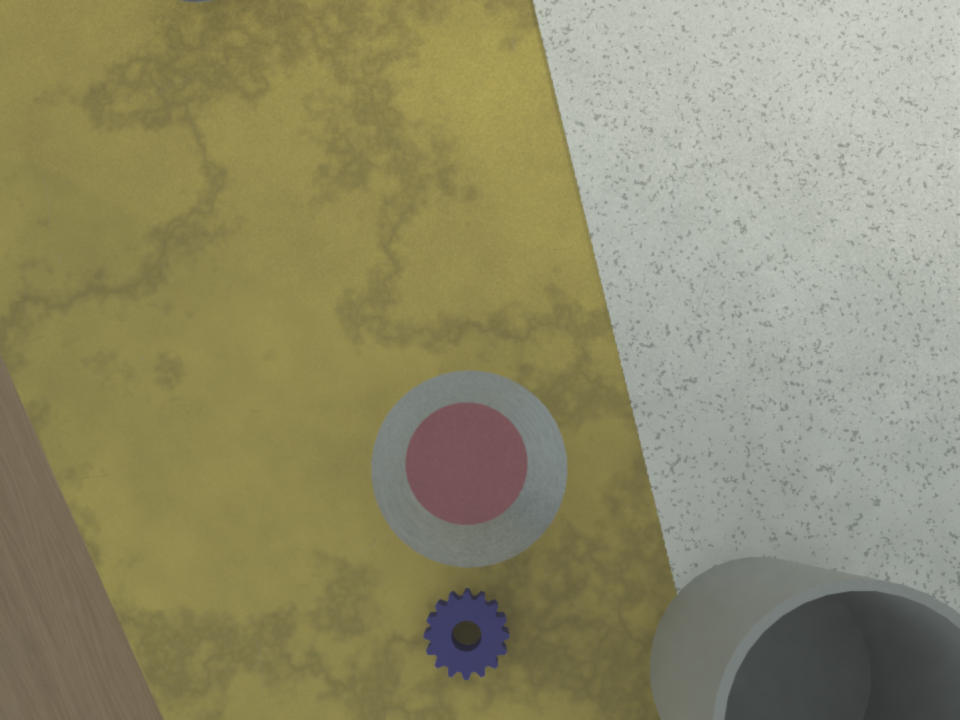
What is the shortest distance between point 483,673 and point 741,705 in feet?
0.31

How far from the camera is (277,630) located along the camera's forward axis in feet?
1.31

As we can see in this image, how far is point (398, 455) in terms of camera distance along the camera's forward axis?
29.5 cm

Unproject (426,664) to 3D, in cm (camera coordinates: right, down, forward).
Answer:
(-1.9, 11.0, 39.7)

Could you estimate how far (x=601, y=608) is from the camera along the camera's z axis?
1.310 ft

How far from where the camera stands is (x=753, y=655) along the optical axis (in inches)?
15.43

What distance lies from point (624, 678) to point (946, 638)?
0.406 feet

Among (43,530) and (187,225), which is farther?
(43,530)

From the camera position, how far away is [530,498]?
293 millimetres

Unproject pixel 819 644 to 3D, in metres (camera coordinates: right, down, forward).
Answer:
(0.121, 0.102, 0.392)

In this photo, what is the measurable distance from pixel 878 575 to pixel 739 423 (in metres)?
0.07

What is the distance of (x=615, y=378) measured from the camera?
1.344 ft

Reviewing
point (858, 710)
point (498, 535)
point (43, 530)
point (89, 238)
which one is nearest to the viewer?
point (498, 535)

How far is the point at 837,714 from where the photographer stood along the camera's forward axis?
389mm

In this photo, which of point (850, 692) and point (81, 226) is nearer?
point (850, 692)

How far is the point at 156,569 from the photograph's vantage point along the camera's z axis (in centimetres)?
40.2

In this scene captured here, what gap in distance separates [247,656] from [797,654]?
0.650ft
